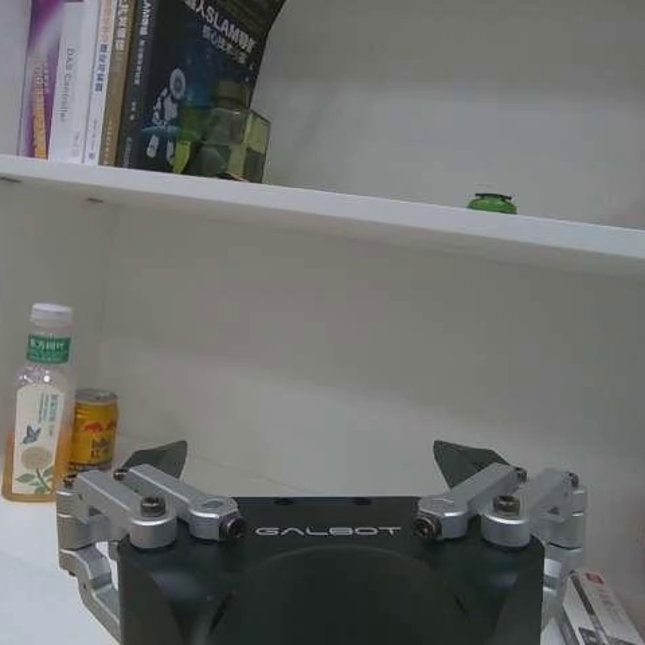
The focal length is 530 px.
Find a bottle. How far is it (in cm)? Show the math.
Position in the image: (38, 440)
Opposite edges: (32, 499), (54, 304)
Apparent size = sqrt((54 - 32)**2 + (499 - 304)**2) = 196 px
Real size ~ 20.1 cm
Depth = focal length * real size / apparent size = 530 * 20.1 / 196 = 54.4 cm
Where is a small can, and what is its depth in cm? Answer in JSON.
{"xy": [96, 419], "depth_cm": 61.0}
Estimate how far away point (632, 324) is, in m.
0.55
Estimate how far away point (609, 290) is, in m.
0.55
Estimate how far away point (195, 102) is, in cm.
57.5
